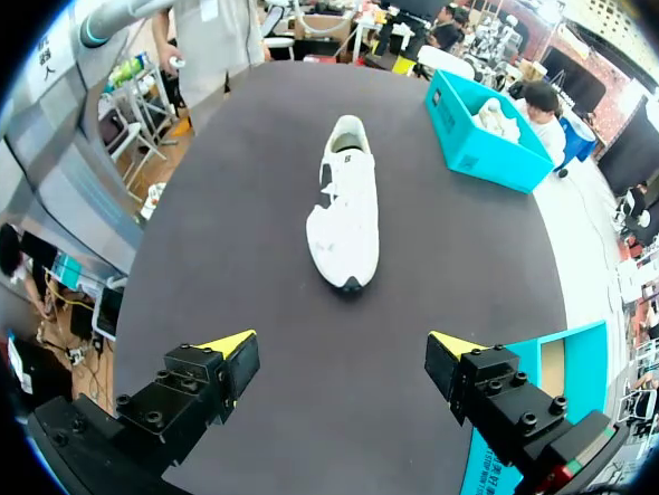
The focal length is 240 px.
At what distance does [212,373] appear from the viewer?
0.07 metres

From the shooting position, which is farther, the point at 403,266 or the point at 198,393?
the point at 403,266

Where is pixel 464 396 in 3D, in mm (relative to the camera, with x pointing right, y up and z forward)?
(48, -54, 62)

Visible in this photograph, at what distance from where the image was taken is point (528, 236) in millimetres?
427

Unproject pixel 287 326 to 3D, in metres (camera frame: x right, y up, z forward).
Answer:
(-0.061, -0.114, 0.323)

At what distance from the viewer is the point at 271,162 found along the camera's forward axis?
46.1 centimetres

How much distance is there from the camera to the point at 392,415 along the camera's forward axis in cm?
26.9

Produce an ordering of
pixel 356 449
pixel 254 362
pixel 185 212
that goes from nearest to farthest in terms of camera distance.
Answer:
1. pixel 254 362
2. pixel 356 449
3. pixel 185 212

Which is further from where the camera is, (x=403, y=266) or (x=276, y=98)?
(x=276, y=98)

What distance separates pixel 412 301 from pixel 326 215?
0.19 metres

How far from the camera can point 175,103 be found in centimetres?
141.6

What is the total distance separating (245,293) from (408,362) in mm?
267

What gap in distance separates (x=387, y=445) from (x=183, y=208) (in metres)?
0.55

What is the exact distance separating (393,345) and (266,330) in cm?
18.8

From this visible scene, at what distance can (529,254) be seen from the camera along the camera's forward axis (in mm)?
404

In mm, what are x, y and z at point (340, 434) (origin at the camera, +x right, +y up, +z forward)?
(11, -263, 255)

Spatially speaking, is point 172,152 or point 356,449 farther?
point 172,152

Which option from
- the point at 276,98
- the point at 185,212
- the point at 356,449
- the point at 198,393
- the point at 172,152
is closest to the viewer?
the point at 198,393

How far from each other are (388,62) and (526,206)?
7.142 ft

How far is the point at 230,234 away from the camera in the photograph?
15.06 inches

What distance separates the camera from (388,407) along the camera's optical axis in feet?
0.90

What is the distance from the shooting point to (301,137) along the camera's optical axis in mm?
501

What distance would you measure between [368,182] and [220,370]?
0.32m
